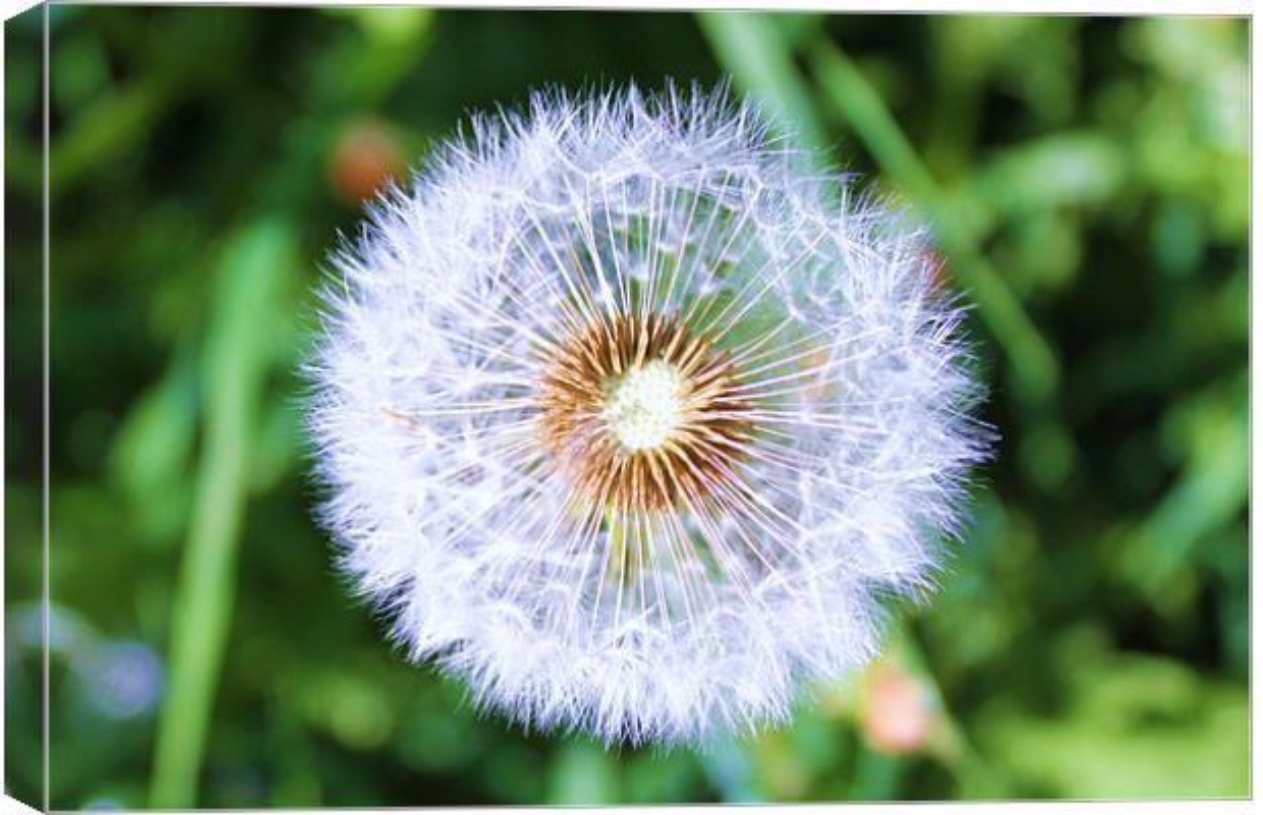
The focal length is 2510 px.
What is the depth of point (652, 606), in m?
0.17
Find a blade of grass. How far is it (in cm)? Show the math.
Location: (216, 504)
Endpoints: (172, 805), (261, 223)
Apparent size = sqrt((261 - 172)^2 + (805 - 223)^2) = 589 px
True size ≈ 4.8 cm
Depth = focal length * true size / apparent size = 2510 * 4.8 / 589 = 20.5 cm
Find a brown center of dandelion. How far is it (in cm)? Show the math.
Location: (642, 412)
Endpoints: (548, 359), (732, 465)
Apparent size = sqrt((732 - 548)^2 + (465 - 359)^2) = 212 px
True size ≈ 1.4 cm
Depth = focal length * true size / apparent size = 2510 * 1.4 / 212 = 16.6 cm
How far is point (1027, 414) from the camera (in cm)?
21.5
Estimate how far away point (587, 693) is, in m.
0.17
